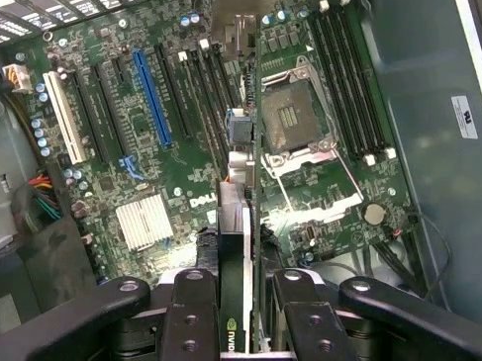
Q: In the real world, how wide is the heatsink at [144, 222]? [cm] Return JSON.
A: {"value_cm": 4.5}
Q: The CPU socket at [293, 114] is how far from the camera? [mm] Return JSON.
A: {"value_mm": 366}
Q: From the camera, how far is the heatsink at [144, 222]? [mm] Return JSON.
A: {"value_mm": 359}
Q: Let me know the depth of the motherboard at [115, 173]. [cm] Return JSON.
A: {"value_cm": 36.4}
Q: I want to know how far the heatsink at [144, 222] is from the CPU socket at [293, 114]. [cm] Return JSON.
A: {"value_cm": 17.0}
